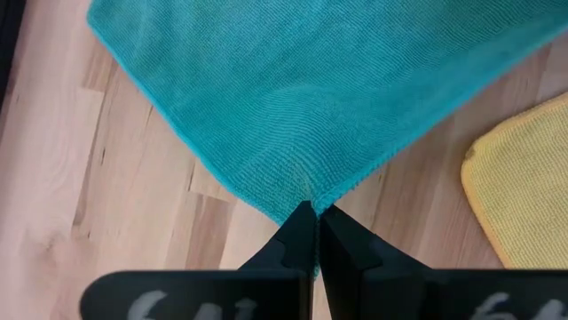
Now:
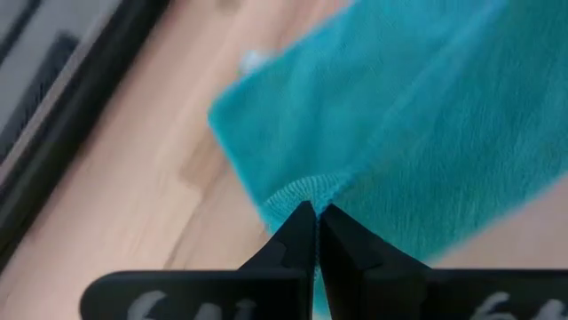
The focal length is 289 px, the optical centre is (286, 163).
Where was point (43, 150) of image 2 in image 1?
out of view
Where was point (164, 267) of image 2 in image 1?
[90, 153]
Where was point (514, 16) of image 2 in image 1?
out of view
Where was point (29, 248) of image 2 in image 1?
out of view
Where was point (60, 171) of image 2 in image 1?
out of view
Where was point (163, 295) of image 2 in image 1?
on the gripper
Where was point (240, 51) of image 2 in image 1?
out of view
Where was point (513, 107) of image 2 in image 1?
out of view
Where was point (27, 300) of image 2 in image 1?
[5, 205]
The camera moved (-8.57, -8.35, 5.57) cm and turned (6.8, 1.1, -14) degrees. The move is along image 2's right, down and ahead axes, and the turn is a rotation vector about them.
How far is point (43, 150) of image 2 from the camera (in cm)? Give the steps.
Same point in image 1: out of view, so can't triangulate
Estimated depth ≈ 18.3 cm
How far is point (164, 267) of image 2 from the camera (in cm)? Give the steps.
Same point in image 1: (90, 153)
Lens distortion: small
With the camera's turn undone = (90, 153) rotated by (-6.8, -1.1, 14) degrees = (87, 139)
Disparity in y = 139 - 267 = -128 px
Pixels from centre = 139 - 163 = -24 px
Depth = (focal length · move down - pixels from centre · move ahead) / disparity = (289 · (-8.35) - (-24) · 5.57) / (-128) = (-2413.15 - (-133.68)) / (-128) = -2279.47 / (-128) = 17.8 cm
